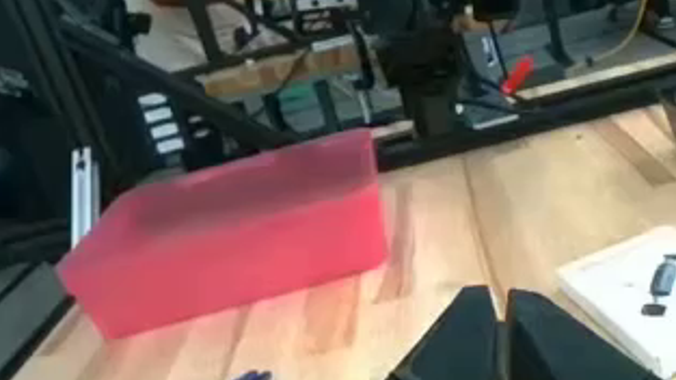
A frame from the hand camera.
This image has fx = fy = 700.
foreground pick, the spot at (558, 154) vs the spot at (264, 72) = spot at (558, 154)
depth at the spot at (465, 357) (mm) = 79
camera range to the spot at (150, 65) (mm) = 763
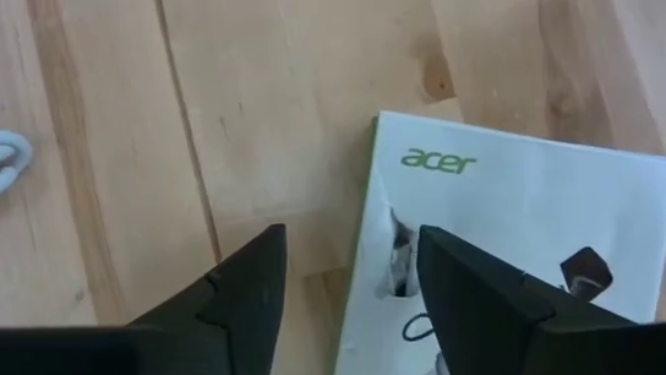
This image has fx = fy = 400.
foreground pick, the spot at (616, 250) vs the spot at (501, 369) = spot at (501, 369)
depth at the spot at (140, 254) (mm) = 128
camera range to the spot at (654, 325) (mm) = 44
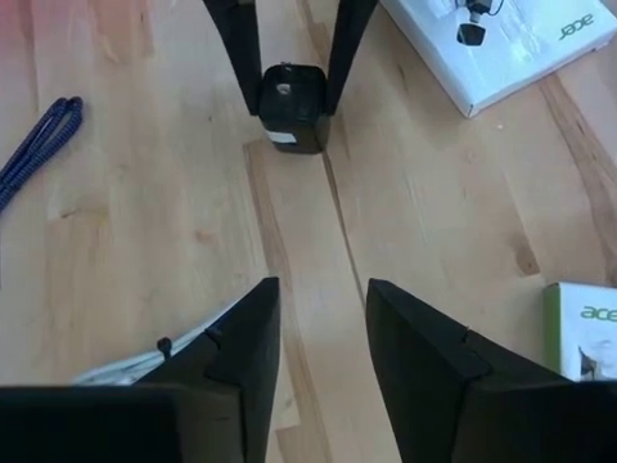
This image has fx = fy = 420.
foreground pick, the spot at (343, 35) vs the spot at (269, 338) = spot at (269, 338)
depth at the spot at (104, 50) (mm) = 275
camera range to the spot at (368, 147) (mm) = 232
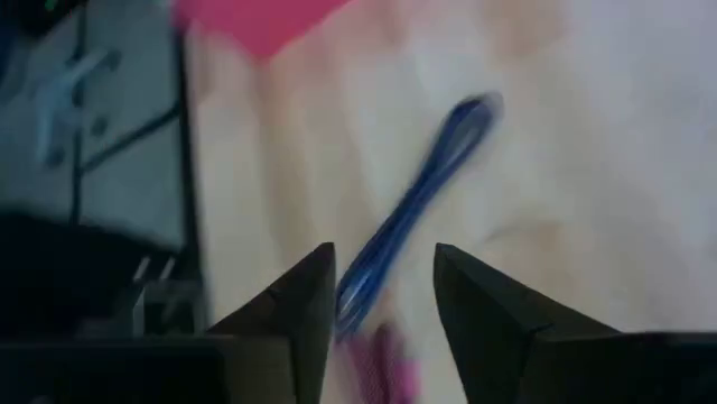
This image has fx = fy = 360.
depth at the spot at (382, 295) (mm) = 208
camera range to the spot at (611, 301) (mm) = 162
